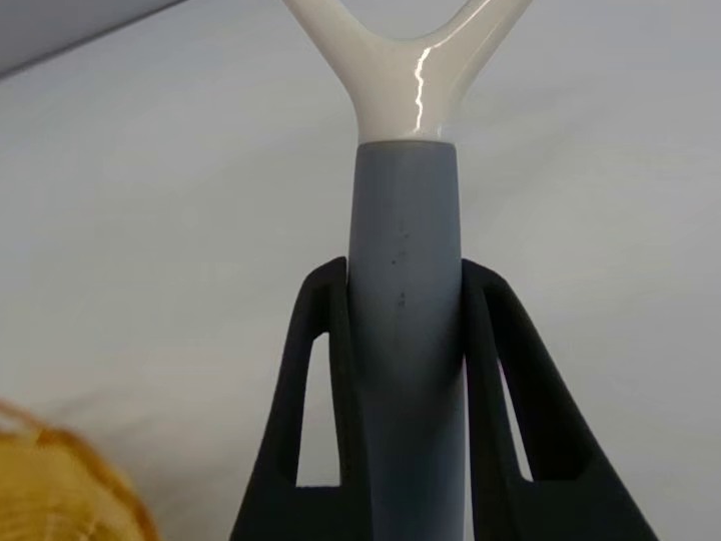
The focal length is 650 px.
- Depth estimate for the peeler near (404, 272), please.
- Approximately 11 cm
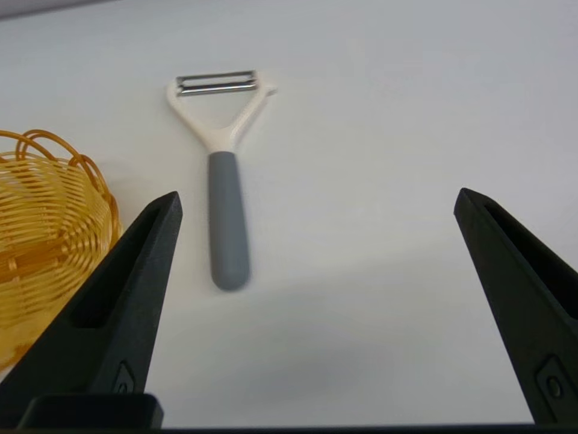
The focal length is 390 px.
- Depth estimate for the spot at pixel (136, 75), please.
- Approximately 27 cm
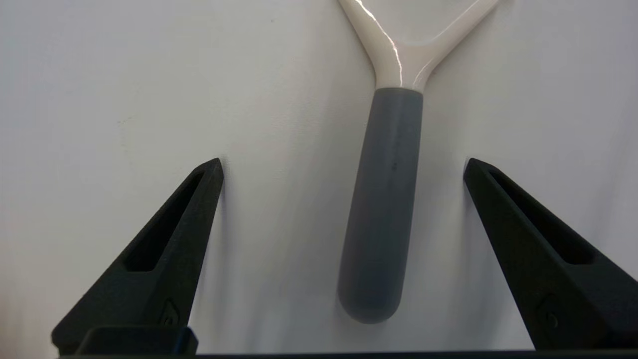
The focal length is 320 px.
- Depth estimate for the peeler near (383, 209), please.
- Approximately 11 cm
